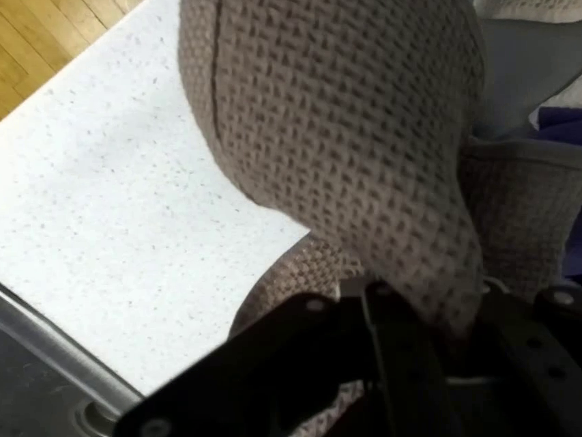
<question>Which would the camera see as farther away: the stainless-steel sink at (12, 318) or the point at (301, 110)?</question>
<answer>the stainless-steel sink at (12, 318)</answer>
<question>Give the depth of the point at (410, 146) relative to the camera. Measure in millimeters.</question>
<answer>about 122 mm</answer>
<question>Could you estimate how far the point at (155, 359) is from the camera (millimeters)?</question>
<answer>about 468 mm</answer>
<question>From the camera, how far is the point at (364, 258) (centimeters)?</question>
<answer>about 12.9 cm</answer>
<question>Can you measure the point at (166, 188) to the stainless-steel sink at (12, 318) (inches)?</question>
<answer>about 8.1 in</answer>
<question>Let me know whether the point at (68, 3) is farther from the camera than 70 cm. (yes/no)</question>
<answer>yes</answer>
